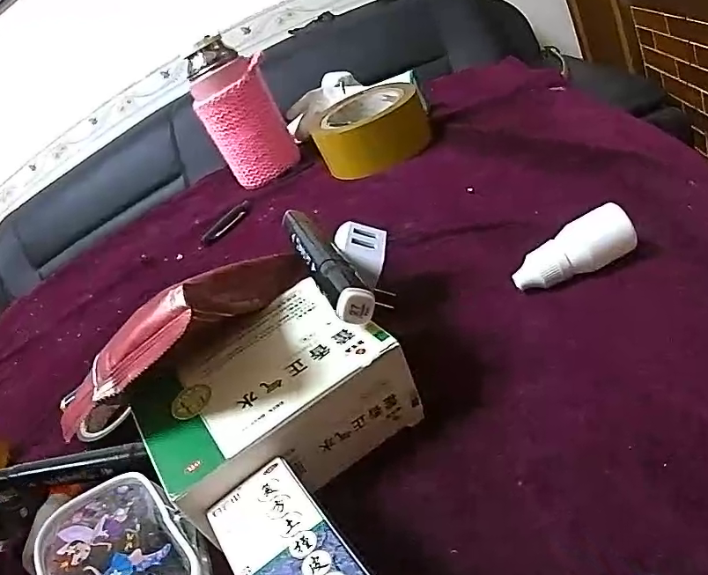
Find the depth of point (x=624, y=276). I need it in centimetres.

24.2 cm

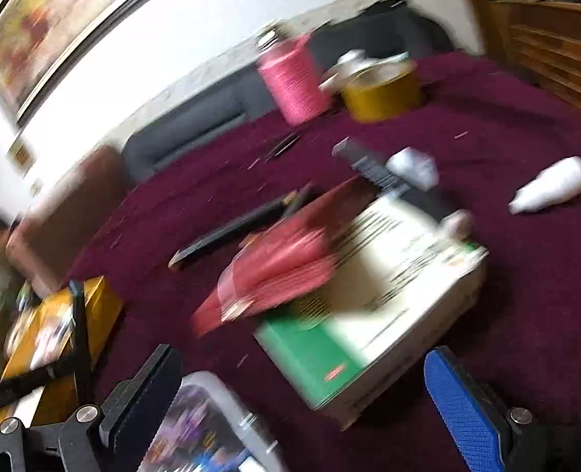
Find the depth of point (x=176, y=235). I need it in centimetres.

42.7 cm

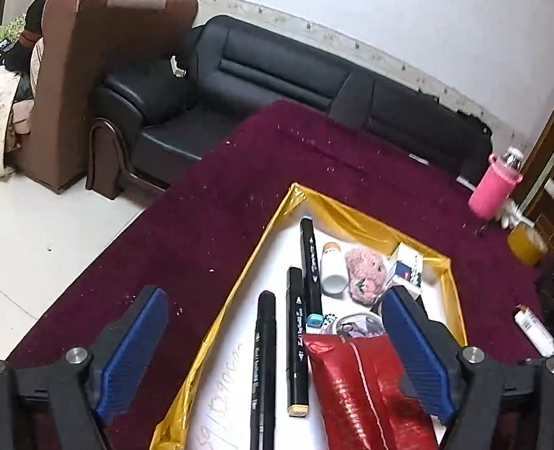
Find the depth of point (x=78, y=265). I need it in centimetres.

103.8 cm

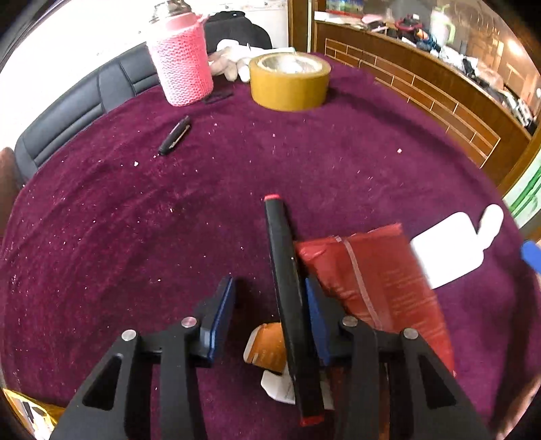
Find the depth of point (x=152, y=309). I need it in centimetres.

12.1 cm

